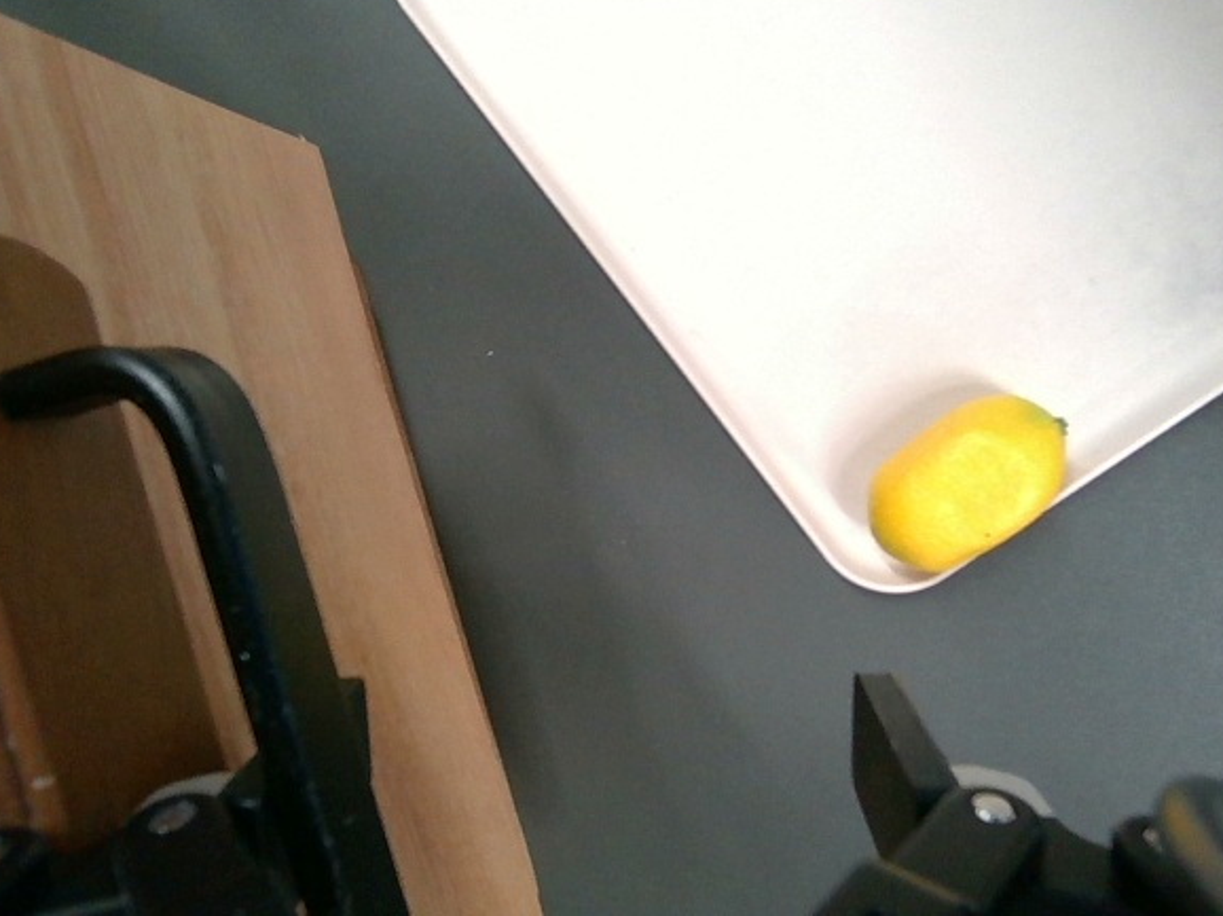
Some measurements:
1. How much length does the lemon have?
0.08 m.
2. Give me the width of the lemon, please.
0.05 m.
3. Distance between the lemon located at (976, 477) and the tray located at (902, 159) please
0.14 m.
